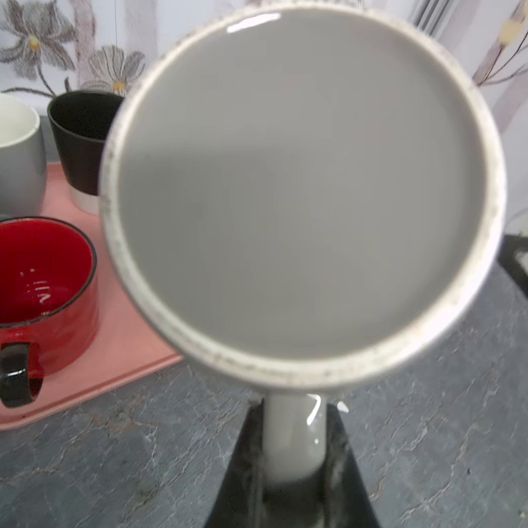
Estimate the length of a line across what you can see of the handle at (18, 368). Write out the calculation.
True size ~ 3.6 cm
Opposite edges: (17, 342), (21, 405)
Apparent size = sqrt((21 - 17)**2 + (405 - 342)**2) = 63 px
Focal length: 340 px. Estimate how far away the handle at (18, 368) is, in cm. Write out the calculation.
Distance from the camera = focal length * true size / apparent size = 340 * 3.6 / 63 = 19.4 cm
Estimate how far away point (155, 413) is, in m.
0.281
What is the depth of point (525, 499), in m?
0.338
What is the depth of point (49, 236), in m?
0.268
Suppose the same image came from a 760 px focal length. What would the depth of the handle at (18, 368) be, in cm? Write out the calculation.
Distance from the camera = focal length * true size / apparent size = 760 * 3.6 / 63 = 43.4 cm
